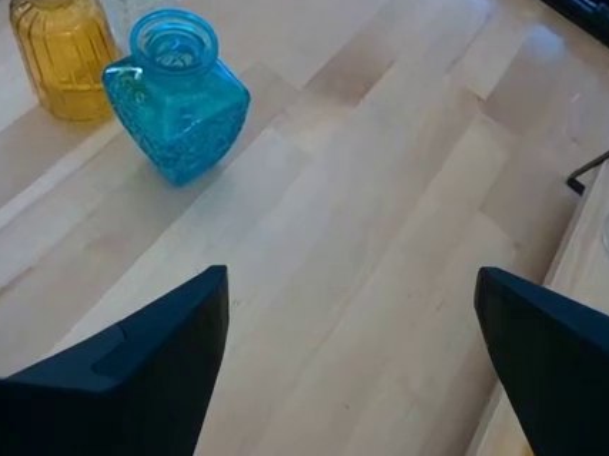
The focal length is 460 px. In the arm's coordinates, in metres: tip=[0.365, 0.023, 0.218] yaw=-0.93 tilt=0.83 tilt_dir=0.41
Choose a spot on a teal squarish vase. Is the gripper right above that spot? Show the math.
Teal squarish vase: at (177, 114)
Where the gripper would land: (241, 377)
Error right in the picture ≈ -0.058 m
Error up in the picture ≈ 0.135 m
Picture right, in the arm's axes = (cos(yaw), sin(yaw)) = (cos(-0.93), sin(-0.93)) = (0.598, -0.802)
Picture up, in the arm's axes = (-sin(yaw), cos(yaw)) = (0.802, 0.598)
Move = error right × picture right + error up × picture up = -0.058 × (0.598, -0.802) + 0.135 × (0.802, 0.598) = (0.074, 0.127) m
Goal = tip + move = (0.365, 0.023) + (0.074, 0.127) = (0.439, 0.150) m
Distance to move = √(0.074² + 0.127²) = 0.147 m
Lined up (within 0.02 m)? 0.147 ≥ 0.02, so no
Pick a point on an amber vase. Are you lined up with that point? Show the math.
Amber vase: at (63, 43)
Where the gripper would land: (241, 377)
Error right in the picture ≈ -0.135 m
Error up in the picture ≈ 0.188 m
Picture right, in the arm's axes = (cos(yaw), sin(yaw)) = (cos(-0.93), sin(-0.93)) = (0.598, -0.802)
Picture up, in the arm's axes = (-sin(yaw), cos(yaw)) = (0.802, 0.598)
Move = error right × picture right + error up × picture up = -0.135 × (0.598, -0.802) + 0.188 × (0.802, 0.598) = (0.070, 0.221) m
Goal = tip + move = (0.365, 0.023) + (0.070, 0.221) = (0.435, 0.244) m
Distance to move = √(0.070² + 0.221²) = 0.232 m
Lined up (within 0.02 m)? 0.232 ≥ 0.02, so no
